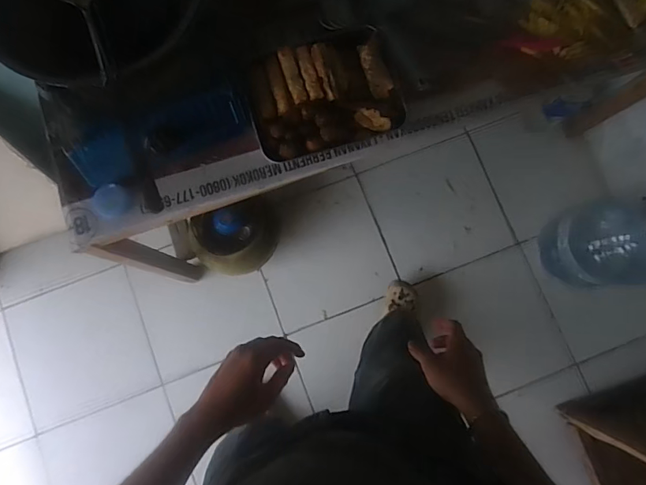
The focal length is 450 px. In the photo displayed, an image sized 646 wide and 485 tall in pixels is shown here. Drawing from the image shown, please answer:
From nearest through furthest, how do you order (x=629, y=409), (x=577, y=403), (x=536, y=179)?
(x=629, y=409)
(x=577, y=403)
(x=536, y=179)

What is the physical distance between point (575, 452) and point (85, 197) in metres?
1.453

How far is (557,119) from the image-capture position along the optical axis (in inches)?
56.84

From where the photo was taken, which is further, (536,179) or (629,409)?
(536,179)

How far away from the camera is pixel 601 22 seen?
85.1 centimetres

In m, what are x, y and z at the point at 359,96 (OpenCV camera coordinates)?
(0.063, -0.253, 0.773)

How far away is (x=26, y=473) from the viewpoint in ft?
4.576

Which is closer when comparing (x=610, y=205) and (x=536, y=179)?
(x=610, y=205)

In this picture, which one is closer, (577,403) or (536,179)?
(577,403)

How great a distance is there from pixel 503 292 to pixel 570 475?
0.540m

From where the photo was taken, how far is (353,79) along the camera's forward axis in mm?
777

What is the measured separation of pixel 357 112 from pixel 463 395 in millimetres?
467

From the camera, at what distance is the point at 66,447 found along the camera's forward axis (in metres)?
1.405

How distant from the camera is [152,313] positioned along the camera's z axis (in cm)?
143.6

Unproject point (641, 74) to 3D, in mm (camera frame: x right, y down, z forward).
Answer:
(823, -437, 1197)

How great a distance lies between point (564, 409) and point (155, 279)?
1.313 metres

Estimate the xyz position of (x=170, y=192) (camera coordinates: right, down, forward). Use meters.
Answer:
(-0.260, -0.085, 0.750)

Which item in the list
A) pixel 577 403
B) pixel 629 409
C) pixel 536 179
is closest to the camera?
pixel 629 409

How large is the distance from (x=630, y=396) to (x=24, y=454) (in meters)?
1.777

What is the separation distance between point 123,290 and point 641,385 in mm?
1520

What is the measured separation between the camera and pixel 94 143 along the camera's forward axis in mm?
695

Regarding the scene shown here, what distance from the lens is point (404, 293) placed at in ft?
4.514

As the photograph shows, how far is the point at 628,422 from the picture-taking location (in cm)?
124.9
